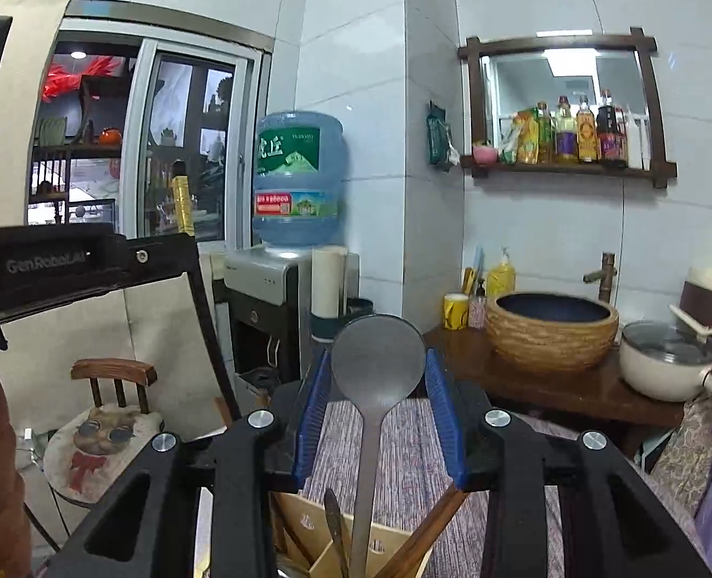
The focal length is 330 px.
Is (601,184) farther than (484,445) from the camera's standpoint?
Yes

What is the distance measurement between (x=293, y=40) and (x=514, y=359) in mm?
1322

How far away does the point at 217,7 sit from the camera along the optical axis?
744 mm

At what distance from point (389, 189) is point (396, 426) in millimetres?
615

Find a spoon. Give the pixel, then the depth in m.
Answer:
(377,371), 0.123 m

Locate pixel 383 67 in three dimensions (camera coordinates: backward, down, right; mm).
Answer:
(-817, -649, 73)

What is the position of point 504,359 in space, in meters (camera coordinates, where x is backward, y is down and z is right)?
(-0.768, 0.181, 0.372)

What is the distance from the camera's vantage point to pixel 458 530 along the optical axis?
1.017 ft

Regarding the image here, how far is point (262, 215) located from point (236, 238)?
0.785ft

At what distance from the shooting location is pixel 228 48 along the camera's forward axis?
0.838 meters

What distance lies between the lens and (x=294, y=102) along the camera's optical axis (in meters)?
1.086

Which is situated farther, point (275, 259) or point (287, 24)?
point (287, 24)

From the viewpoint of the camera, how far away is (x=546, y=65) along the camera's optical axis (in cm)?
81.3

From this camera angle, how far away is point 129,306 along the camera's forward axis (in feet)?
2.549

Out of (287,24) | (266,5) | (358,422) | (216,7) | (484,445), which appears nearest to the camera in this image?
(484,445)

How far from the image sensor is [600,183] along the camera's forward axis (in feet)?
2.636

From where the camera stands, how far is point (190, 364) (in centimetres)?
94.2

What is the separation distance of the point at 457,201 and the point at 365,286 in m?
0.453
